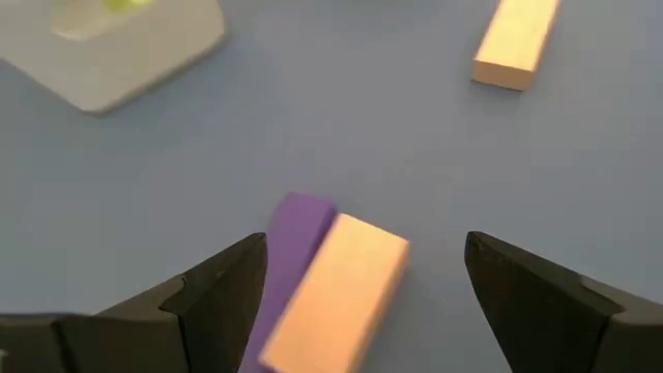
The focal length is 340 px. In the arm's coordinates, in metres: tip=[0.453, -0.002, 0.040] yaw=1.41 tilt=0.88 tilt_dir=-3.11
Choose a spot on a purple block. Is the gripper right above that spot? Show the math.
Purple block: at (293, 258)
Where the gripper would land: (371, 262)
Gap right in the image ≈ -0.034 m
Gap up in the image ≈ 0.007 m
Image right, in the arm's axes = (cos(yaw), sin(yaw)) = (cos(1.41), sin(1.41)) = (0.160, 0.987)
Image up, in the arm's axes = (-sin(yaw), cos(yaw)) = (-0.987, 0.160)
Move = gap right × image right + gap up × image up = -0.034 × (0.160, 0.987) + 0.007 × (-0.987, 0.160) = (-0.012, -0.032) m
Goal = tip + move = (0.453, -0.002) + (-0.012, -0.032) = (0.441, -0.034) m
Distance to move = √((-0.012)² + (-0.032)²) = 0.034 m
Lined up (within 0.02 m)? 0.034 ≥ 0.02, so no
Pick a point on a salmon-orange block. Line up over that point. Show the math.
Salmon-orange block: at (339, 290)
Where the gripper would land: (371, 262)
Gap right in the image ≈ -0.013 m
Gap up in the image ≈ -0.010 m
Image right, in the arm's axes = (cos(yaw), sin(yaw)) = (cos(1.41), sin(1.41)) = (0.160, 0.987)
Image up, in the arm's axes = (-sin(yaw), cos(yaw)) = (-0.987, 0.160)
Move = gap right × image right + gap up × image up = -0.013 × (0.160, 0.987) + (-0.010) × (-0.987, 0.160) = (0.008, -0.014) m
Goal = tip + move = (0.453, -0.002) + (0.008, -0.014) = (0.461, -0.016) m
Distance to move = √(0.008² + (-0.014)²) = 0.016 m
Already lined up (within 0.02 m)? 0.016 < 0.02, so yes
